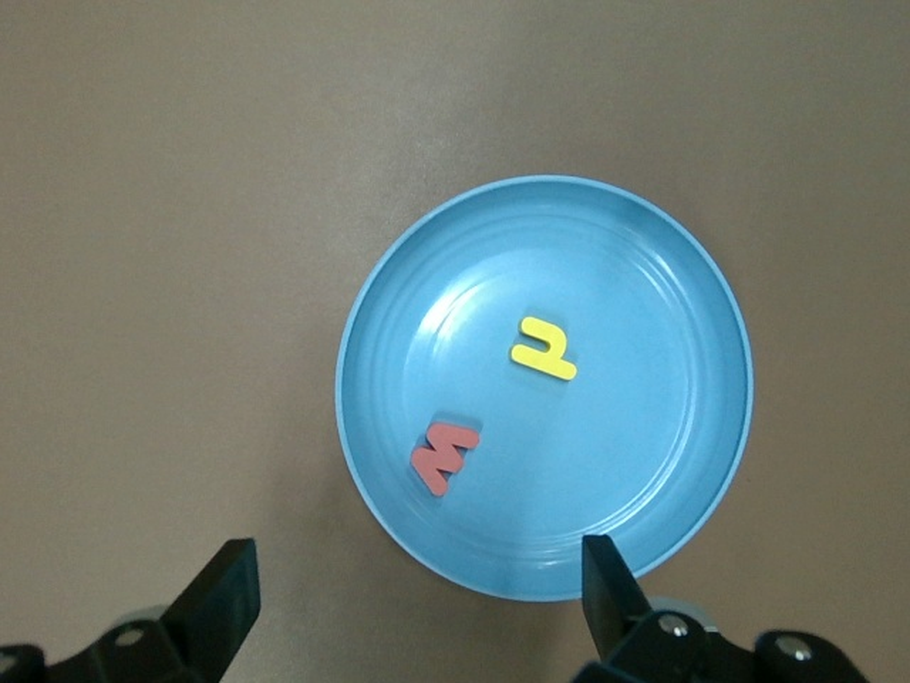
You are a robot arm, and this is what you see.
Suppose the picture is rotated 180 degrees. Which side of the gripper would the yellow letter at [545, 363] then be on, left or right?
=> left
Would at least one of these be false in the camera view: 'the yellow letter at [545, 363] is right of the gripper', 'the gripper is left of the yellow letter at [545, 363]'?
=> no
